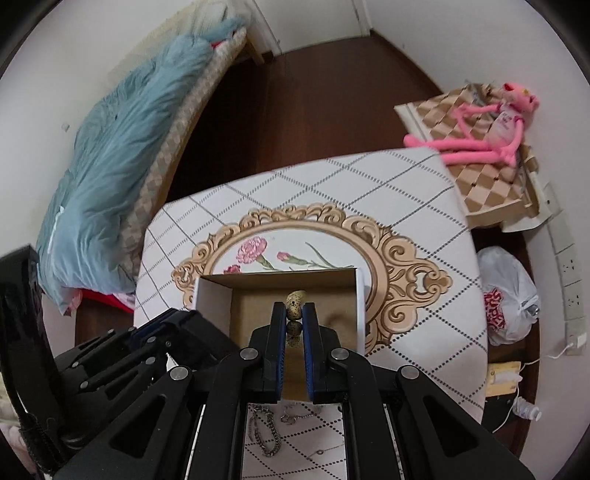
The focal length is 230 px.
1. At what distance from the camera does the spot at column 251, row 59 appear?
Depth: 1587 millimetres.
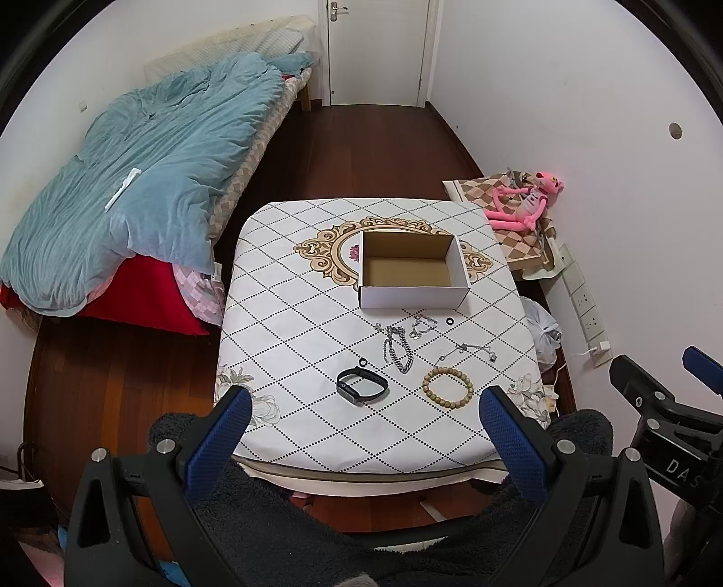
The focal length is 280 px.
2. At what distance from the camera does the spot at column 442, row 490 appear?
Depth: 687 millimetres.
